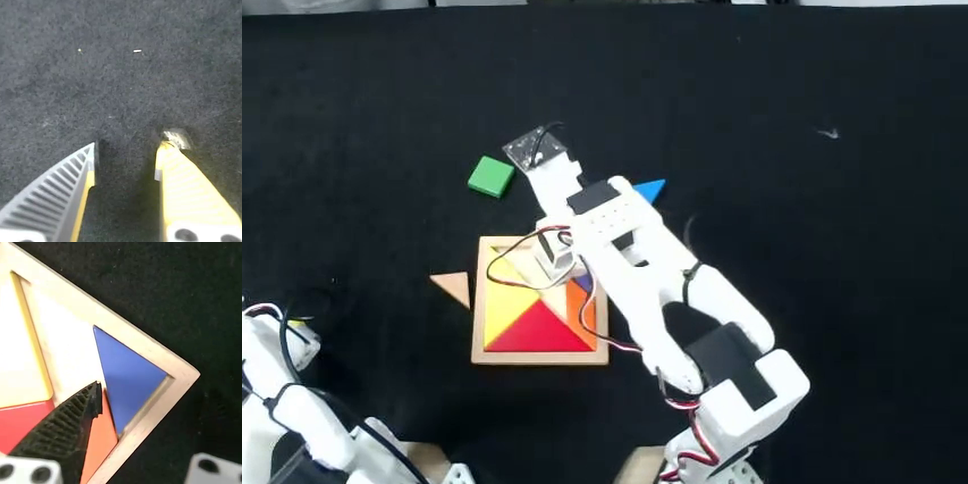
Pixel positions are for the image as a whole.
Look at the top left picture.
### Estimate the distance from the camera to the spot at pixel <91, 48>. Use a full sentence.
The spot at pixel <91, 48> lies at roughly 11 cm from the camera.

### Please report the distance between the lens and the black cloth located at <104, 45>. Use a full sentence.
In camera coordinates, the black cloth located at <104, 45> has a depth of 11 cm.

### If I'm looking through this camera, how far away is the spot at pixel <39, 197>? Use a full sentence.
The image puts the spot at pixel <39, 197> at a depth of 9 cm.

